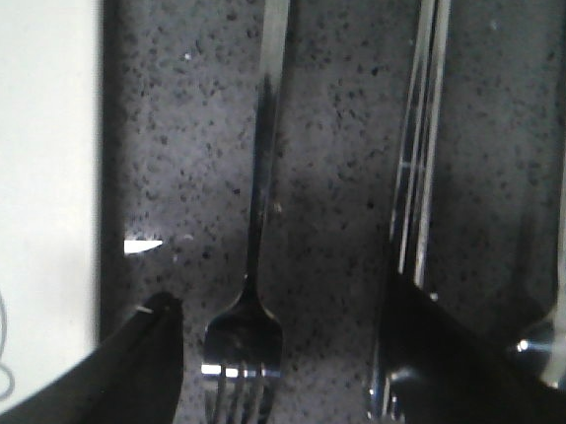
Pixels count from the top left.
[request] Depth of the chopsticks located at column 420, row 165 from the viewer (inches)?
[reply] Approximately 6.1in
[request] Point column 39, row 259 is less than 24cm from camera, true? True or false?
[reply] True
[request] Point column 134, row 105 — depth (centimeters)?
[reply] Approximately 14.8cm
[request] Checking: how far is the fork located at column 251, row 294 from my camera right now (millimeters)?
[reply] Approximately 155mm
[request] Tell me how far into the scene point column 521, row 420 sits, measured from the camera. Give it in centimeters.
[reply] Approximately 6.5cm
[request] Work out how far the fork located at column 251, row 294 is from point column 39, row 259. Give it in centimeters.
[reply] Approximately 6.6cm
